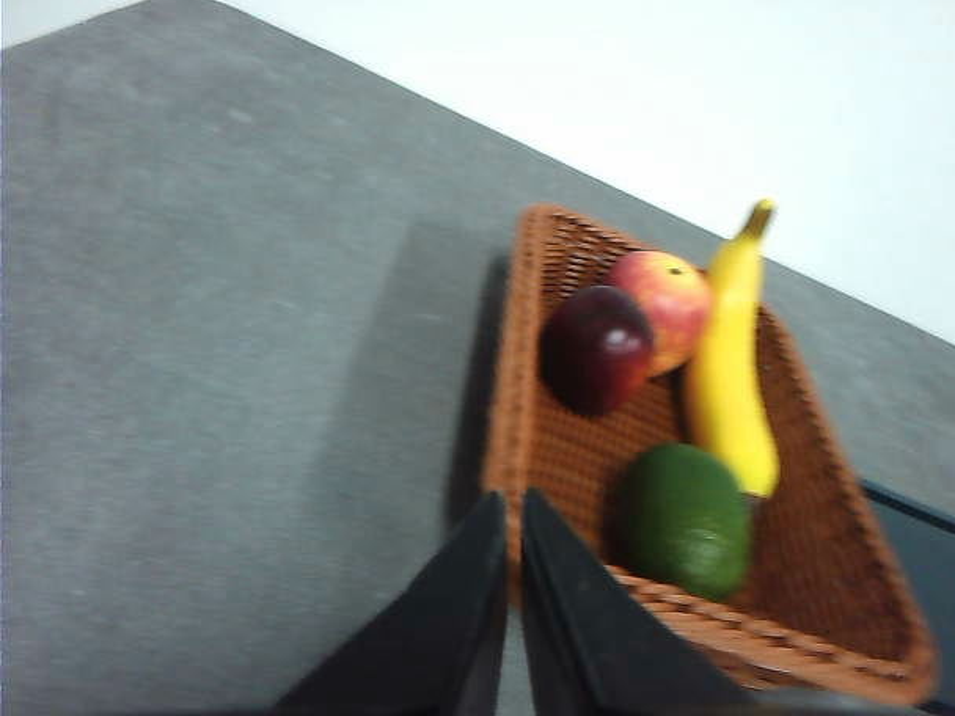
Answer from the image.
Q1. With the picture turned half a revolution, where would the gripper lie relative to the red apple at (665,300), left or right?
A1. Right

Q2. Measuring x from the photo's centre, increasing to the right, is the red apple at (665,300)'s horizontal error positive or negative?
A2. Positive

